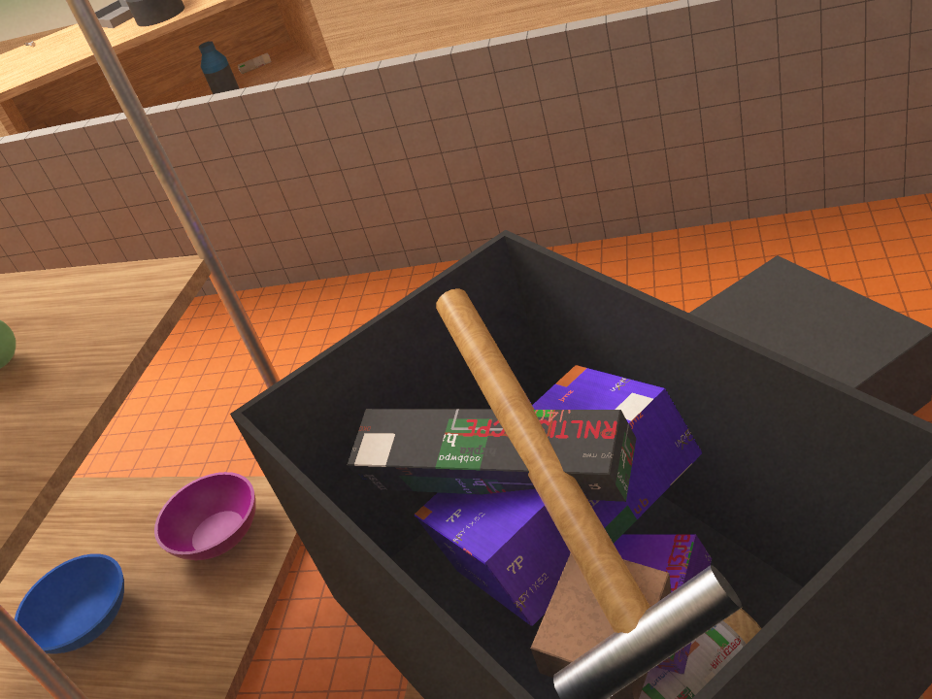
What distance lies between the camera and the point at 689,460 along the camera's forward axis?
64.7 centimetres

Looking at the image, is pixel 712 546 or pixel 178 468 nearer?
pixel 712 546

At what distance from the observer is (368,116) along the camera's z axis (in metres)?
1.04

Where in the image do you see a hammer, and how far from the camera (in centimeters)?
(586, 536), 55.6 centimeters

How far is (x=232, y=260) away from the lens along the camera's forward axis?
119.6 centimetres

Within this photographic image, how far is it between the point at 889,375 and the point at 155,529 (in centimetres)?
63.7

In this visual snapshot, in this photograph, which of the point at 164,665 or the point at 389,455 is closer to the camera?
the point at 389,455

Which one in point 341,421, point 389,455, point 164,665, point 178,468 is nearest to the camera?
point 389,455

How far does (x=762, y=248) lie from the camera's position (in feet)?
3.34

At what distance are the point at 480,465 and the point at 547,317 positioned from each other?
0.653ft

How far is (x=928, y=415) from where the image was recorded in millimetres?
791

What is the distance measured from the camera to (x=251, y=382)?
1.07 m

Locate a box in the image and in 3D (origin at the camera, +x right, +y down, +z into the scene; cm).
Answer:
(488, 451), at (1.5, 6.7, 61.7)

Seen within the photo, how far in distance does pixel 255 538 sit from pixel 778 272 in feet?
1.74

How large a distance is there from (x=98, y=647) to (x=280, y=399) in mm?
310

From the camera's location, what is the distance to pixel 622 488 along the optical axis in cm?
59.4

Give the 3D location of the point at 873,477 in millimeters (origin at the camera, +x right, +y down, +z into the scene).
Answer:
(240, 75, 559)

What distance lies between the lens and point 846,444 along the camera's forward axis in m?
0.56

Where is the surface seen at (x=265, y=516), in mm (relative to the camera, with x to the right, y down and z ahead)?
(-185, 155, 878)
